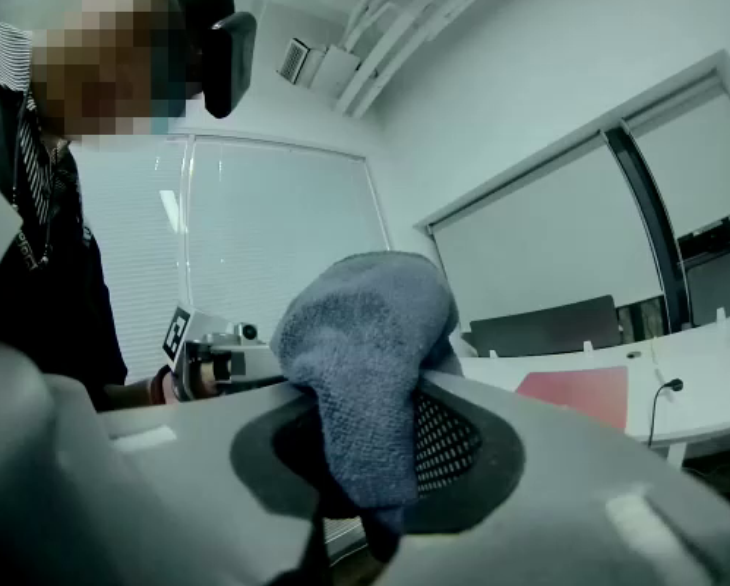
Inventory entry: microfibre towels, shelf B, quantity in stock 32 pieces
- Tell me the distance from the camera to the surface at (237, 305). [m] Digits only.
= 1.10
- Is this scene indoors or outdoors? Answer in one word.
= Indoors
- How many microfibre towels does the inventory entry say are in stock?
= 32 pieces
- From where this photo was taken, how far away is the blue cloth at (362, 330) in m? Digits only.
= 0.09
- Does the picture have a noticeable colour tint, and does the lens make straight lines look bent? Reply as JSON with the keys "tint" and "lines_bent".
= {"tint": "greenish", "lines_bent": true}
- What's the spatial distance between the blue cloth at (362, 330) and the surface at (237, 305) in m? Digits only.
= 1.21
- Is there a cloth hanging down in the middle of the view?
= Yes, there is.
